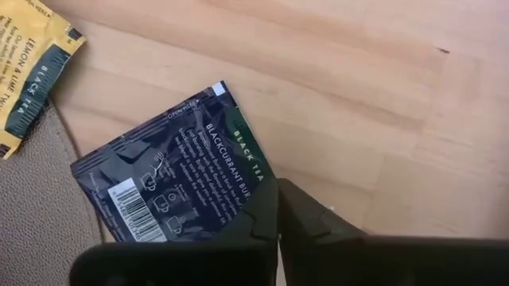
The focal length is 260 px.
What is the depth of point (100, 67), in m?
0.113
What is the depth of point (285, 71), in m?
0.109
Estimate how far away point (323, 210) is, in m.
0.076
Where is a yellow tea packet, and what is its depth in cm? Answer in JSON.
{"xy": [41, 40], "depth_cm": 10.6}
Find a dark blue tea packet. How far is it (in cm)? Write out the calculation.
Location: (170, 179)
Edge pixels: (104, 220), (253, 138)
Apparent size = √((253 − 104)² + (220 − 138)²) = 170 px
Real size ≈ 7.6 cm
Distance = focal length × real size / apparent size = 260 × 7.6 / 170 = 11.6 cm
